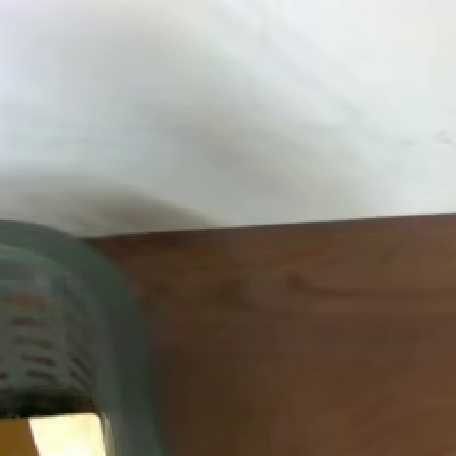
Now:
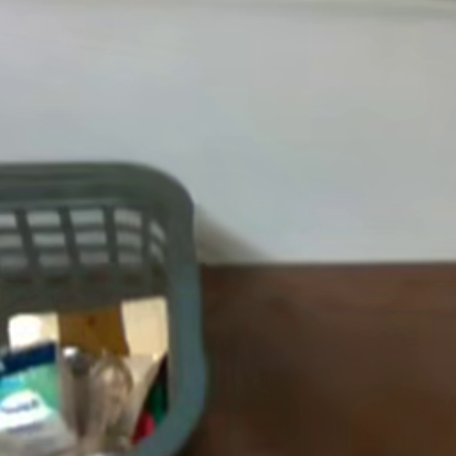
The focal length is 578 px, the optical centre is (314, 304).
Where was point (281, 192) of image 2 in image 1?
[230, 153]
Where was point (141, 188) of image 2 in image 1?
[39, 272]
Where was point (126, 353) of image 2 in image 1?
out of view
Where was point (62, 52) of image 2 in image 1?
out of view
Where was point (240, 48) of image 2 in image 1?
out of view
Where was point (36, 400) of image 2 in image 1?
out of view
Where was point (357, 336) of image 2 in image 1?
[330, 334]
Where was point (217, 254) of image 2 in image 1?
[140, 224]
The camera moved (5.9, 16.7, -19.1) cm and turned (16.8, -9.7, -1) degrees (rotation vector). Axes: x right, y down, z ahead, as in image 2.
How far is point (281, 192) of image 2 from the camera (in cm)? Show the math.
In image 1: (230, 153)
Lens distortion: small
With the camera's turn undone = (230, 153) rotated by (-16.8, 9.7, 1) degrees = (331, 326)
Disparity in y = 326 − 192 = 134 px
Pixels from centre = 326 − 304 = 22 px
Depth = (focal length × move down − pixels from centre × move ahead) / disparity = (578 × 16.7 − 22 × (-19.1)) / 134 = (9652.6 − (-420.2)) / 134 = 10072.8 / 134 = 75.2 cm
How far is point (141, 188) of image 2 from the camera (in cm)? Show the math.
In image 1: (39, 272)
Lens distortion: small
With the camera's turn undone = (39, 272) rotated by (-16.8, 9.7, 1) degrees = (145, 437)
Disparity in y = 437 − 188 = 249 px
Pixels from centre = 437 − 304 = 133 px
Depth = (focal length × move down − pixels from centre × move ahead) / disparity = (578 × 16.7 − 133 × (-19.1)) / 249 = (9652.6 − (-2540.3)) / 249 = 12192.9 / 249 = 49.0 cm
